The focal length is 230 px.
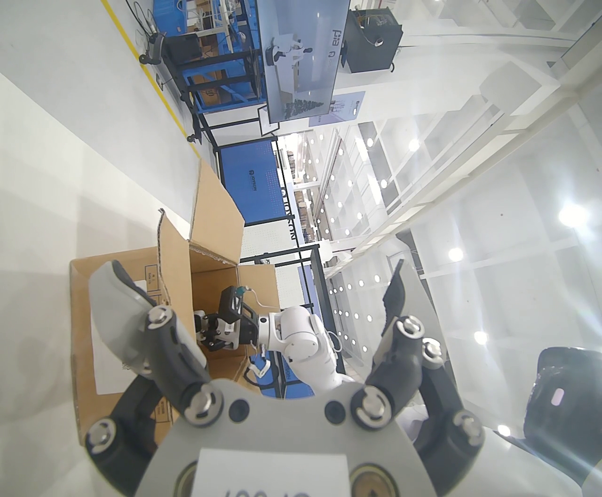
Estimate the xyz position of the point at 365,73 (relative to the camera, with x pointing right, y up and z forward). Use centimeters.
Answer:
(111.0, 254.8, 308.5)

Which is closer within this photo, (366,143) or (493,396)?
(493,396)

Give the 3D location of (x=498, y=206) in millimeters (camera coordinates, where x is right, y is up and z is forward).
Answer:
(3855, 835, 3919)

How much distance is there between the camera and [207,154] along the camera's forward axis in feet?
10.914

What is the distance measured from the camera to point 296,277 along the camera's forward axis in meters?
3.280

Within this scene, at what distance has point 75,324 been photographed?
0.860ft

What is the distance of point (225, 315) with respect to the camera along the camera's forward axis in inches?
15.73

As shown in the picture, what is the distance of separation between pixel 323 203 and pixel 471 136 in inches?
126.72

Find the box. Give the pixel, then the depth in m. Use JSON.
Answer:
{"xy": [217, 212], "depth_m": 0.354}

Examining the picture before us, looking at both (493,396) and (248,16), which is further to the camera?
(493,396)

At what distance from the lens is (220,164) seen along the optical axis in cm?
366.6

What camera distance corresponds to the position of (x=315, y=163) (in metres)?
5.532

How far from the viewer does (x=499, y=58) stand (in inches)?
114.27

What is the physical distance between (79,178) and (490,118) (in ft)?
17.294

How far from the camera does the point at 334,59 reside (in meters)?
2.214

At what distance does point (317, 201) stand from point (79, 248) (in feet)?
18.861

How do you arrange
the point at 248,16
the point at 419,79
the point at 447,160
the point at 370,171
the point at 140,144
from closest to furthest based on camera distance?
the point at 140,144
the point at 248,16
the point at 419,79
the point at 447,160
the point at 370,171

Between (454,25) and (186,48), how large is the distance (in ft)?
11.667
